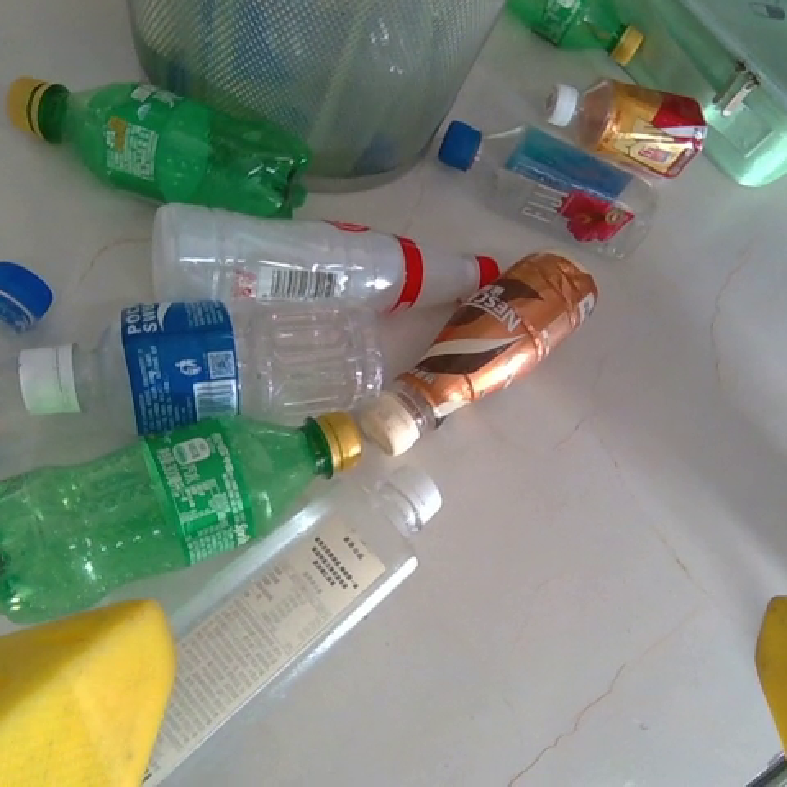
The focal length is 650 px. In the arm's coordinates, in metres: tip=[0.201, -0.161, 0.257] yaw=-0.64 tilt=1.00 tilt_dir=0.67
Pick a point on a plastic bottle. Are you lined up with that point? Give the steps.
Plastic bottle: pixel (220, 254)
Going straight down, the gripper lands at: (269, 711)
Gap right in the image ≈ -0.057 m
Gap up in the image ≈ 0.199 m
Image right, in the arm's axes = (cos(yaw), sin(yaw)) = (cos(-0.64), sin(-0.64)) = (0.802, -0.597)
Image up, in the arm's axes = (-sin(yaw), cos(yaw)) = (0.597, 0.802)
Move = gap right × image right + gap up × image up = -0.057 × (0.802, -0.597) + 0.199 × (0.597, 0.802) = (0.073, 0.194) m
Target = tip + move = (0.201, -0.161) + (0.073, 0.194) = (0.274, 0.033) m
Length of the move = √(0.073² + 0.194²) = 0.207 m
Lined up (within 0.02 m)? 0.207 ≥ 0.02, so no
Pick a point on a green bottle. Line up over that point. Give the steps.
Green bottle: pixel (154, 143)
Going straight down, the gripper lands at: (269, 711)
Gap right in the image ≈ -0.101 m
Gap up in the image ≈ 0.265 m
Image right, in the arm's axes = (cos(yaw), sin(yaw)) = (cos(-0.64), sin(-0.64)) = (0.802, -0.597)
Image up, in the arm's axes = (-sin(yaw), cos(yaw)) = (0.597, 0.802)
Move = gap right × image right + gap up × image up = -0.101 × (0.802, -0.597) + 0.265 × (0.597, 0.802) = (0.077, 0.273) m
Target = tip + move = (0.201, -0.161) + (0.077, 0.273) = (0.278, 0.112) m
Length of the move = √(0.077² + 0.273²) = 0.284 m
Lined up already (within 0.02 m)? 0.284 ≥ 0.02, so no
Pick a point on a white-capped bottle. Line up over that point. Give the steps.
White-capped bottle: pixel (177, 364)
Going straight down, the gripper lands at: (269, 711)
Gap right in the image ≈ -0.065 m
Gap up in the image ≈ 0.134 m
Image right, in the arm's axes = (cos(yaw), sin(yaw)) = (cos(-0.64), sin(-0.64)) = (0.802, -0.597)
Image up, in the arm's axes = (-sin(yaw), cos(yaw)) = (0.597, 0.802)
Move = gap right × image right + gap up × image up = -0.065 × (0.802, -0.597) + 0.134 × (0.597, 0.802) = (0.028, 0.146) m
Target = tip + move = (0.201, -0.161) + (0.028, 0.146) = (0.229, -0.015) m
Length of the move = √(0.028² + 0.146²) = 0.149 m
Lined up already (within 0.02 m)? 0.149 ≥ 0.02, so no
